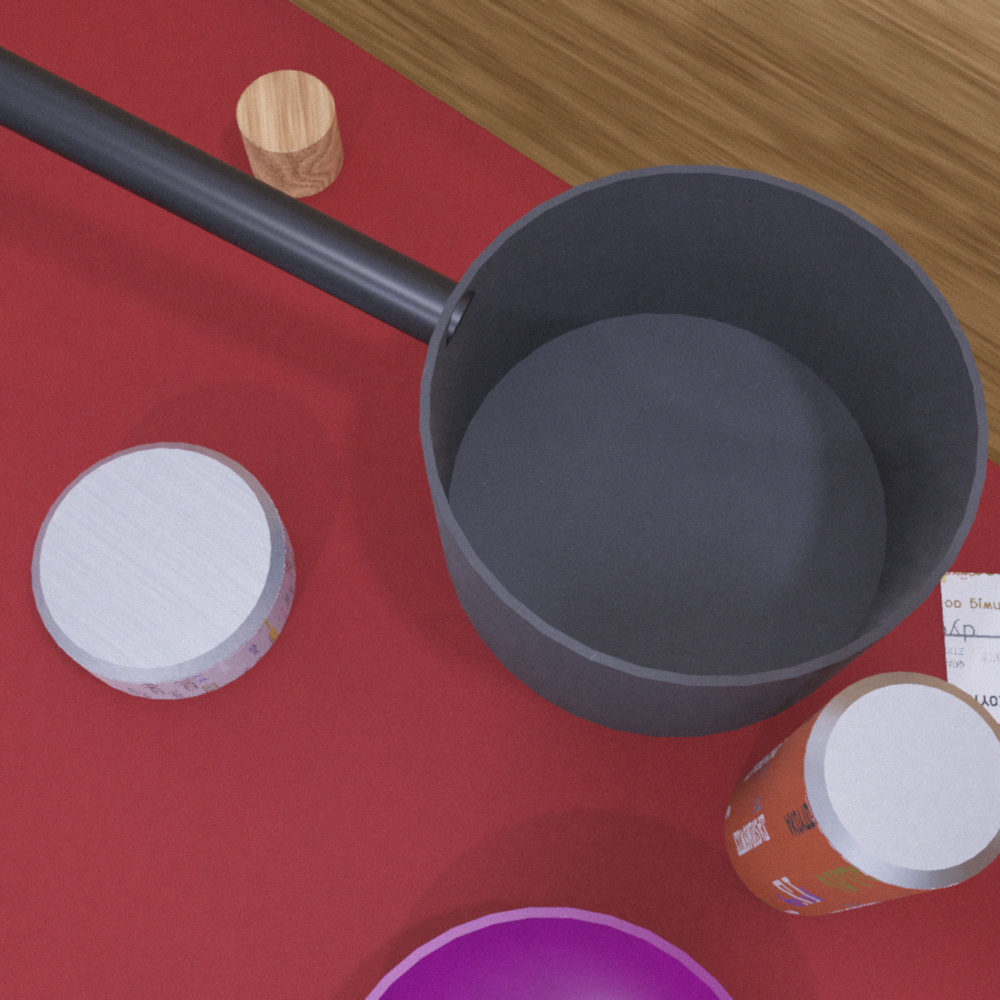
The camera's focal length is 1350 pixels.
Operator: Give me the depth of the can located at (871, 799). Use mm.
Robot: 327mm, roughly.
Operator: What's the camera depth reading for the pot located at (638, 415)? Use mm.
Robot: I'd estimate 502mm.
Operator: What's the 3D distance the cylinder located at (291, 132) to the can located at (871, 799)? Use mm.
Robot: Roughly 327mm in a straight line.
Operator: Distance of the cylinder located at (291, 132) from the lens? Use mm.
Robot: 511mm or so.
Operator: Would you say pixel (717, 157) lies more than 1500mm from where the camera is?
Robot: No.
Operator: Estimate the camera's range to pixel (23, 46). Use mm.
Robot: It's 564mm away.
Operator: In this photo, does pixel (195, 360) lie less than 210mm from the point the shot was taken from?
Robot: No.
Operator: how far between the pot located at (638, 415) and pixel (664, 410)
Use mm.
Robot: Estimated: 10mm.
